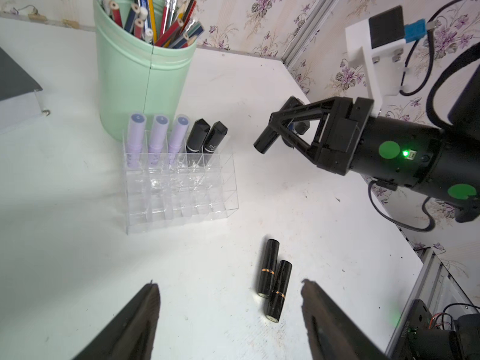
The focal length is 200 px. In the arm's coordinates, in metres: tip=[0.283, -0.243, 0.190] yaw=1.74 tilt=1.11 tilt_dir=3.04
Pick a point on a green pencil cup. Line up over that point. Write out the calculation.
Green pencil cup: at (142, 71)
Going straight down, the gripper lands at: (158, 306)
Error right in the image: about -0.074 m
Error up in the image: about 0.184 m
Image right, in the arm's axes = (cos(yaw), sin(yaw)) = (cos(1.74), sin(1.74)) = (-0.168, 0.986)
Image up, in the arm's axes = (-sin(yaw), cos(yaw)) = (-0.986, -0.168)
Move = error right * image right + error up * image up = -0.074 * (-0.168, 0.986) + 0.184 * (-0.986, -0.168) = (-0.169, -0.104) m
Goal = tip + move = (0.283, -0.243) + (-0.169, -0.104) = (0.114, -0.347) m
Distance to move = sqrt((-0.169)^2 + (-0.104)^2) = 0.198 m
Lined up before the move (within 0.02 m)? 0.198 >= 0.02, so no
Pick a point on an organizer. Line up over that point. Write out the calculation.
Organizer: at (180, 188)
Going straight down, the gripper lands at: (158, 306)
Error right in the image: about 0.005 m
Error up in the image: about 0.141 m
Image right, in the arm's axes = (cos(yaw), sin(yaw)) = (cos(1.74), sin(1.74)) = (-0.168, 0.986)
Image up, in the arm's axes = (-sin(yaw), cos(yaw)) = (-0.986, -0.168)
Move = error right * image right + error up * image up = 0.005 * (-0.168, 0.986) + 0.141 * (-0.986, -0.168) = (-0.140, -0.019) m
Goal = tip + move = (0.283, -0.243) + (-0.140, -0.019) = (0.143, -0.262) m
Distance to move = sqrt((-0.140)^2 + (-0.019)^2) = 0.141 m
Lined up before the move (within 0.02 m)? 0.141 >= 0.02, so no
